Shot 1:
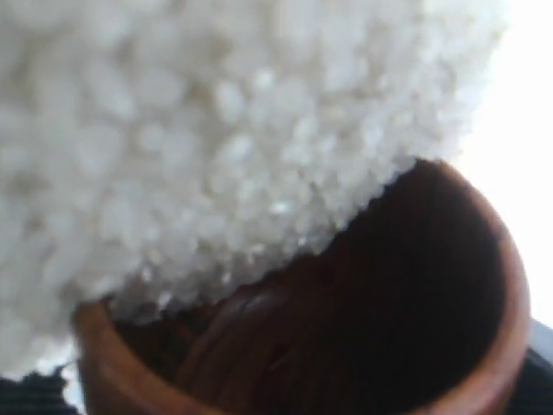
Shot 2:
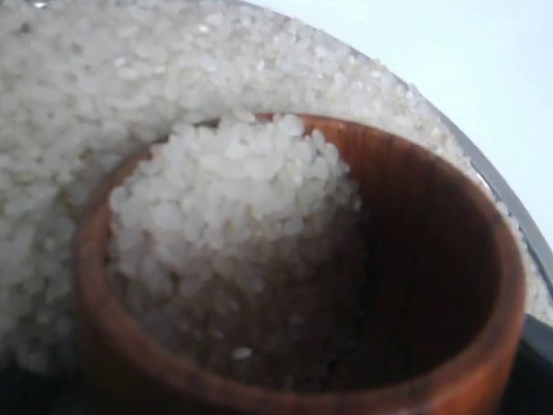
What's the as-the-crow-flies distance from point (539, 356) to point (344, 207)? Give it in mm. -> About 47 millimetres
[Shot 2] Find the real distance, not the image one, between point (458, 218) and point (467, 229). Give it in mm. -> About 3 millimetres
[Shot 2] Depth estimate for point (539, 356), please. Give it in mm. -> About 72 millimetres
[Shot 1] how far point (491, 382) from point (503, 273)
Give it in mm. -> About 21 millimetres
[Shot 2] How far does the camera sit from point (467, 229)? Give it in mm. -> About 89 millimetres
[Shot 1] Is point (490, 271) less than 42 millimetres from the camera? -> Nope
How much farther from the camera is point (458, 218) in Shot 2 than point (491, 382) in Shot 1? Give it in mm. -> 27 millimetres
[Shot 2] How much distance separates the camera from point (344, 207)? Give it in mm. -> About 104 millimetres
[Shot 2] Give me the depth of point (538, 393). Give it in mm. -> About 73 millimetres
